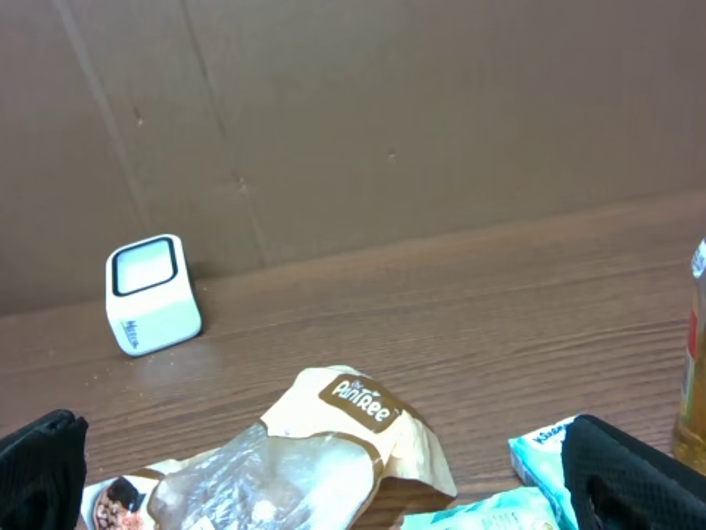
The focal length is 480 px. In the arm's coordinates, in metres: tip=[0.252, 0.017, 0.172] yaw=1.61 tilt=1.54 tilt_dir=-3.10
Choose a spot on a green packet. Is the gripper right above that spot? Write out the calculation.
Green packet: pixel (518, 508)
Spot straight below the gripper: below the picture
Offset right in the picture ≈ 0.056 m
Offset up in the picture ≈ 0.088 m
Picture right, in the arm's axes = (cos(yaw), sin(yaw)) = (cos(1.61), sin(1.61)) = (-0.039, 0.999)
Picture up, in the arm's axes = (-sin(yaw), cos(yaw)) = (-0.999, -0.039)
Move = offset right × picture right + offset up × picture up = 0.056 × (-0.039, 0.999) + 0.088 × (-0.999, -0.039) = (-0.090, 0.053) m
Target = tip + move = (0.252, 0.017) + (-0.090, 0.053) = (0.162, 0.070) m
Length of the move = √((-0.090)² + 0.053²) = 0.104 m
Lined up (within 0.02 m)? 0.104 ≥ 0.02, so no
